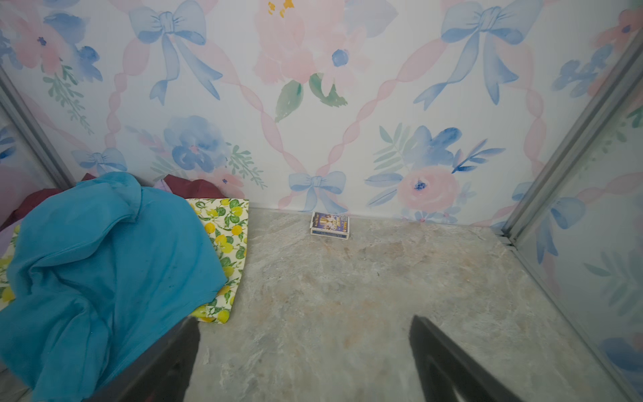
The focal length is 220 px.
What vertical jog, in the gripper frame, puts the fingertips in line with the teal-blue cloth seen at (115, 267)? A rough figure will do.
Down 15 cm

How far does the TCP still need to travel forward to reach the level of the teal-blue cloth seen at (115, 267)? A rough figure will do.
21 cm

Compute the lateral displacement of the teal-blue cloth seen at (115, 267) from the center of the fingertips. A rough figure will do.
Left 29 cm

